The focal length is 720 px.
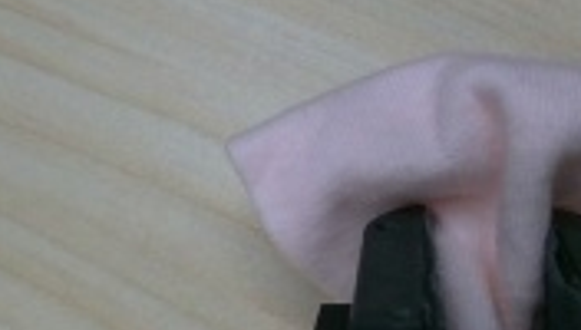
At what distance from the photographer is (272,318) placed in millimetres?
121

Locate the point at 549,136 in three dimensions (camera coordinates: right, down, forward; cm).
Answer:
(3.2, -0.4, 8.6)

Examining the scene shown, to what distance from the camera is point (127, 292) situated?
5.12 inches

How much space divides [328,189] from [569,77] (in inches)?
1.35

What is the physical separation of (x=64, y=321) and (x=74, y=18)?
65mm

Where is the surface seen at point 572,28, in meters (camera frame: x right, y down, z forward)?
(0.054, -0.026, 0.132)

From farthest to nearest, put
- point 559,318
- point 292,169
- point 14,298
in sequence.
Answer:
point 14,298 > point 292,169 > point 559,318

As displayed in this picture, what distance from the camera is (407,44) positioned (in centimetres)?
13.9

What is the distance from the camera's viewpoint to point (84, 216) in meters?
0.139

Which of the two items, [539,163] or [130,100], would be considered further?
[130,100]

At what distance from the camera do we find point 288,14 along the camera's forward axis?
148 millimetres

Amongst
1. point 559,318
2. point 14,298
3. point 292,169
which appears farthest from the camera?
point 14,298

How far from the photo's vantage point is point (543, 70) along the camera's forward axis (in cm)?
8.9

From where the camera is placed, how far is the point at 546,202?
86 millimetres

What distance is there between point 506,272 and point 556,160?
1.5 centimetres

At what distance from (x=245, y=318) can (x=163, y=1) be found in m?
0.071

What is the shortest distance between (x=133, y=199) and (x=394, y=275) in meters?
0.071

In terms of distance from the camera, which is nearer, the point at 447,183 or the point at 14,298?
the point at 447,183

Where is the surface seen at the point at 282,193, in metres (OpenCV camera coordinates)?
(-0.001, 0.004, 0.099)

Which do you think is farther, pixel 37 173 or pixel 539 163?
pixel 37 173

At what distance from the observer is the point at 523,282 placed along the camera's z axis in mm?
85

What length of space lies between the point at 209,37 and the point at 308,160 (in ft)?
0.199

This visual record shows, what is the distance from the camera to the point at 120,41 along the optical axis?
155mm
